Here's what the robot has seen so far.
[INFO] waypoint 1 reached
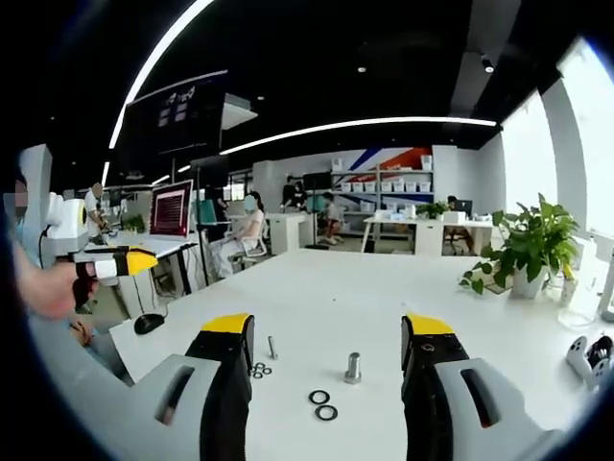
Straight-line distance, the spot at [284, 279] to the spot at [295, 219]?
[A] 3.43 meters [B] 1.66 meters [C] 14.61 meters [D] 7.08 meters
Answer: [A] 3.43 meters
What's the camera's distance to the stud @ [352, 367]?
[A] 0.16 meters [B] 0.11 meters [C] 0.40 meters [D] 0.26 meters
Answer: [D] 0.26 meters
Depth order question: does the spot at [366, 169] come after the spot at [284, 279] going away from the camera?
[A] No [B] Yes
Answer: [B] Yes
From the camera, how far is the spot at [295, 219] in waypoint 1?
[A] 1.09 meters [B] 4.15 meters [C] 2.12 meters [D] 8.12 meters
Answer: [B] 4.15 meters
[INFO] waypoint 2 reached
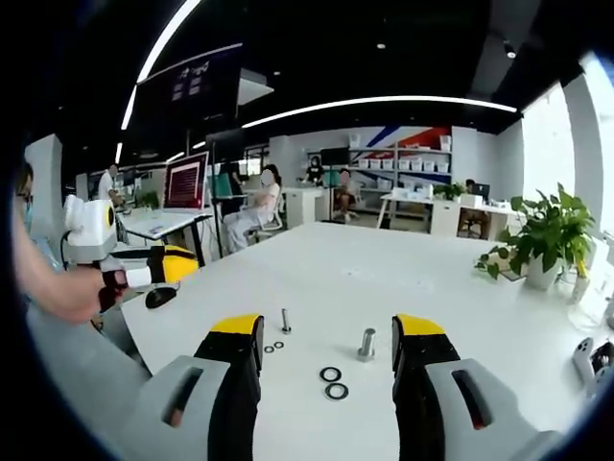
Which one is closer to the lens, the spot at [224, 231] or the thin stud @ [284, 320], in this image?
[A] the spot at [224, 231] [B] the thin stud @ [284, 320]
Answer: [B] the thin stud @ [284, 320]
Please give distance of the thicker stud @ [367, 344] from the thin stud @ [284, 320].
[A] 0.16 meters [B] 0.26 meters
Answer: [A] 0.16 meters
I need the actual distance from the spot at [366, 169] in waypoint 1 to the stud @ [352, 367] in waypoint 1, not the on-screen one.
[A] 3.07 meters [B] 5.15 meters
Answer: [B] 5.15 meters
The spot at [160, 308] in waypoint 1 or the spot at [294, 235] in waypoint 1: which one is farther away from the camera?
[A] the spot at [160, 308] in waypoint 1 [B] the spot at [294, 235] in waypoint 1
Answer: [B] the spot at [294, 235] in waypoint 1
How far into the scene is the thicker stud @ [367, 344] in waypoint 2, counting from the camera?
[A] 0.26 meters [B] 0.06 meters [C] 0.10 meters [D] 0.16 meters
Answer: [A] 0.26 meters
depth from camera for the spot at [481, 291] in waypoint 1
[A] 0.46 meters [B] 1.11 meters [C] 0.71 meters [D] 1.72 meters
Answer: [A] 0.46 meters
